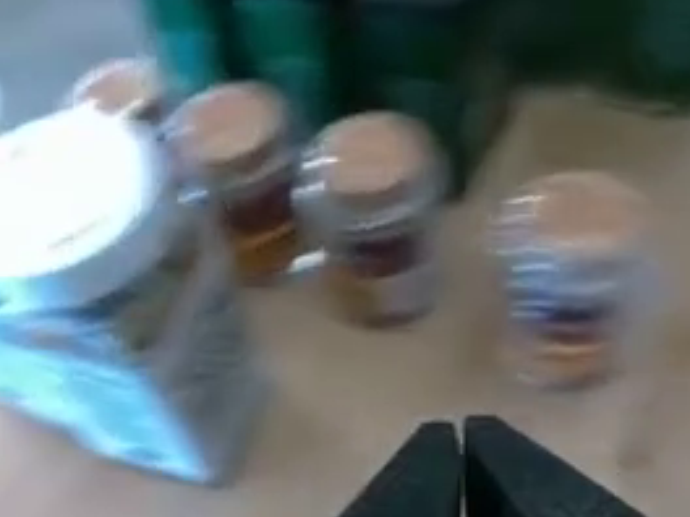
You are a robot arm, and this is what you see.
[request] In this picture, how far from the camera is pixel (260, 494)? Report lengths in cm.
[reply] 24.2
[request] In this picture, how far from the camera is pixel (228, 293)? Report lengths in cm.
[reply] 21.1
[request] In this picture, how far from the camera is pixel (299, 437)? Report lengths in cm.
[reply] 25.1
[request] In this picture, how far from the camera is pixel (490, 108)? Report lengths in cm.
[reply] 28.7
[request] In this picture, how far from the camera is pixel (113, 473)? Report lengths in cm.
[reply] 25.2
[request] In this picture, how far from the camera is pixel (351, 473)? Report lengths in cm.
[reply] 24.2
